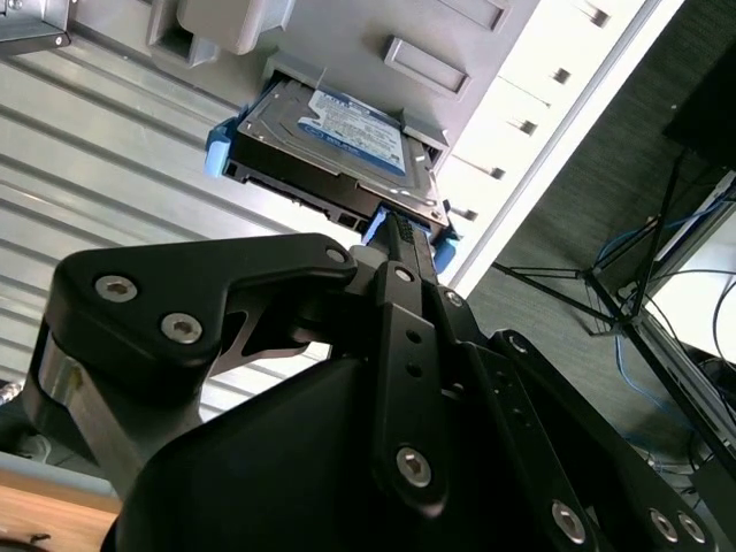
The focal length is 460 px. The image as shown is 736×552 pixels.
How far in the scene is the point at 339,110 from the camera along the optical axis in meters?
0.269

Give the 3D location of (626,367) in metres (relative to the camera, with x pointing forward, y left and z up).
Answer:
(1.583, -0.911, -0.330)

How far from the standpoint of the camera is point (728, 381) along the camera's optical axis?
1.434 metres

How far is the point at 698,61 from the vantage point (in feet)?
3.480

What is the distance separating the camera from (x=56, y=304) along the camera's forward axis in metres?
0.071

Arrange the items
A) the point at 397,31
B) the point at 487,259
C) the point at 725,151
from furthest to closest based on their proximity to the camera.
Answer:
1. the point at 725,151
2. the point at 487,259
3. the point at 397,31

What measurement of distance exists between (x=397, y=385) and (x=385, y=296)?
31 millimetres

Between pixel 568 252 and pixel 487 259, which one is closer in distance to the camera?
pixel 487 259

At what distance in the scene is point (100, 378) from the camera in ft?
0.235

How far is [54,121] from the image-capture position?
0.334m

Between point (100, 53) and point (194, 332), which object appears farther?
point (100, 53)

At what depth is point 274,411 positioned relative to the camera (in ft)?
0.231

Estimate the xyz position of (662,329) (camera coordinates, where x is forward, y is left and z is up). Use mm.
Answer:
(1159, -762, -144)

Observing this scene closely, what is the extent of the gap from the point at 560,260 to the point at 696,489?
1.216m

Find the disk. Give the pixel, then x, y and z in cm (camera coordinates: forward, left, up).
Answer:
(334, 138), at (22.4, 1.6, 6.6)

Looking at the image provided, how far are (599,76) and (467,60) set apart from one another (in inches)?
3.86

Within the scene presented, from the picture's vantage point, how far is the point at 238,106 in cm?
32.8

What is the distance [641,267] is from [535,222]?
13.47 inches
